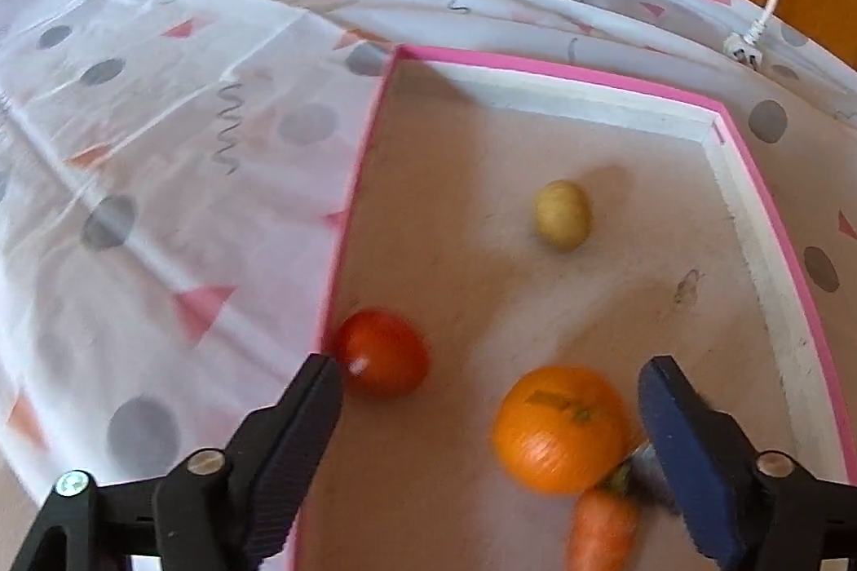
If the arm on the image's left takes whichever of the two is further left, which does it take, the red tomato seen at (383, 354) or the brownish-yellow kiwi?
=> The red tomato
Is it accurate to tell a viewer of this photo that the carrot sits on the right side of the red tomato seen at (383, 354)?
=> Yes
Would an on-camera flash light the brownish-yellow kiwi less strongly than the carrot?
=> Yes
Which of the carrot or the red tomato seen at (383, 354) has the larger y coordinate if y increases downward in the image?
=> The carrot
